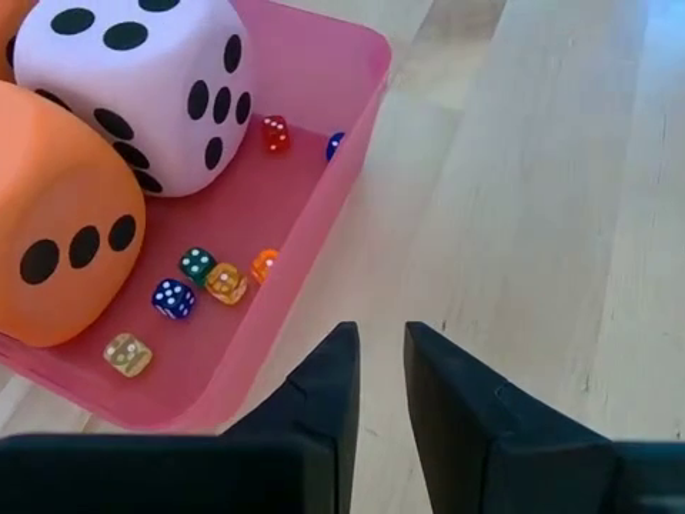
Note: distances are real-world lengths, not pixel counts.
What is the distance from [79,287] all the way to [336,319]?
0.357 ft

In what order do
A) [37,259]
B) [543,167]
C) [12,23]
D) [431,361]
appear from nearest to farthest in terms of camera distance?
1. [431,361]
2. [37,259]
3. [12,23]
4. [543,167]

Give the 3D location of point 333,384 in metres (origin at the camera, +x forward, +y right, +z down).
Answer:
(0.074, -0.002, 0.020)

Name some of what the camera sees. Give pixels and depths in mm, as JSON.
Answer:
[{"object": "pale pink die", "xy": [144, 86], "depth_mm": 177}]

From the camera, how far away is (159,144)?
0.611 ft

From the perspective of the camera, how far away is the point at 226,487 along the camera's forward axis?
0.119ft

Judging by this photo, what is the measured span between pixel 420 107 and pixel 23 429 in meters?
0.27

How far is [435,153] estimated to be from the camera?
27.4 cm

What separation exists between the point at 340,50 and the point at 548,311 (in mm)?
161

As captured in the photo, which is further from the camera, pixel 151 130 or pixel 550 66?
pixel 550 66

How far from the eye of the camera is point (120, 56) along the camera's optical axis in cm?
18.1

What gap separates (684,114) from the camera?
298mm

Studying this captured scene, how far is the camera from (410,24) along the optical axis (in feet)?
1.11

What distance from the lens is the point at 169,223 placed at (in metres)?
0.24

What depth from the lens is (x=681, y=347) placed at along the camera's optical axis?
217mm

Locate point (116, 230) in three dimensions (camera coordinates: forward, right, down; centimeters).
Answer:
(18.4, -9.1, -1.1)

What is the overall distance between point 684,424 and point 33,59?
31.2 centimetres

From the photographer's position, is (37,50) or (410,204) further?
(410,204)
